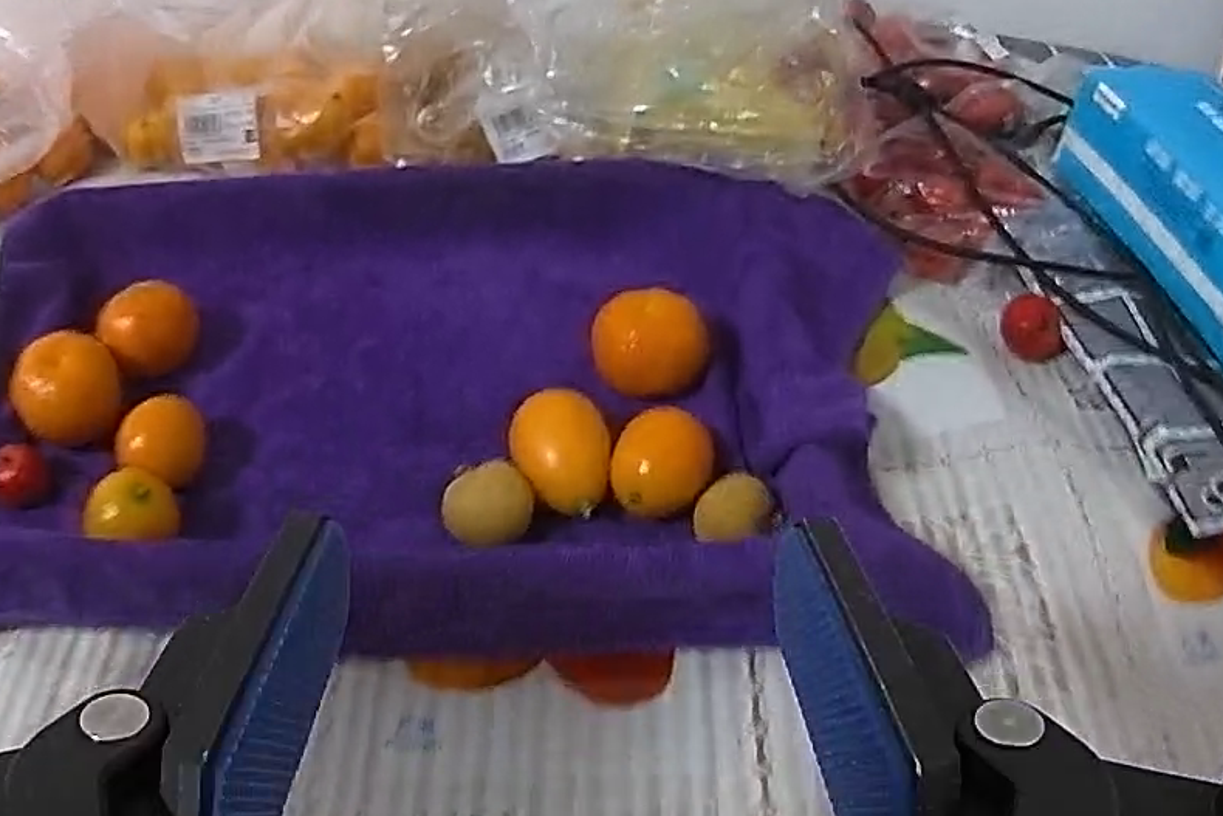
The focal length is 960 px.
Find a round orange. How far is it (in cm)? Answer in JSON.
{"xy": [65, 381], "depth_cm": 31.7}
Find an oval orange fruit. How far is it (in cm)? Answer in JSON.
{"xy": [556, 437], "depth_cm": 29.9}
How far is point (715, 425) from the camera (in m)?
0.323
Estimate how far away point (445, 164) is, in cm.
41.3
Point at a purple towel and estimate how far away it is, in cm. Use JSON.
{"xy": [384, 318], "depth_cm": 38.7}
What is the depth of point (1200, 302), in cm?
32.5
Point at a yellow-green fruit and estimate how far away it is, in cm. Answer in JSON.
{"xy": [486, 507], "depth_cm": 28.6}
